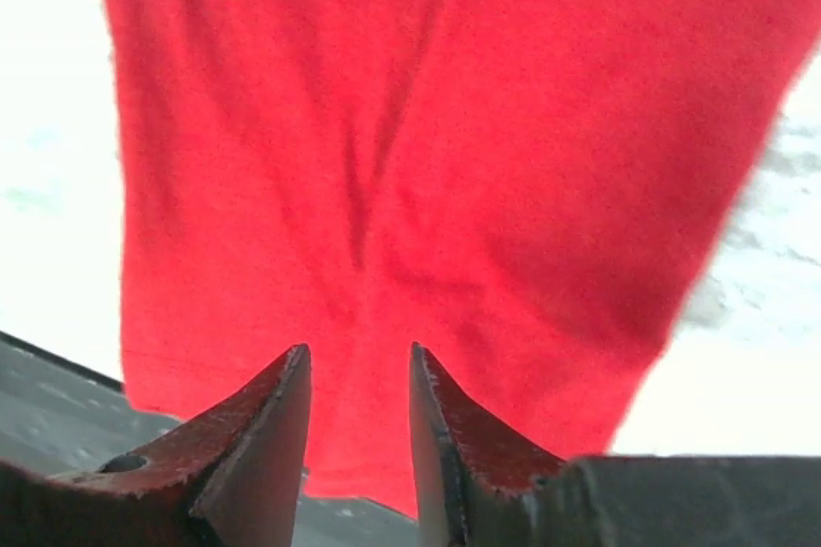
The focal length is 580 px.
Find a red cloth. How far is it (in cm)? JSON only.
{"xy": [478, 151], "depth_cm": 19.3}
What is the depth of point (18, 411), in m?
0.332
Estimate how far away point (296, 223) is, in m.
0.224
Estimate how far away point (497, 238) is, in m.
0.203
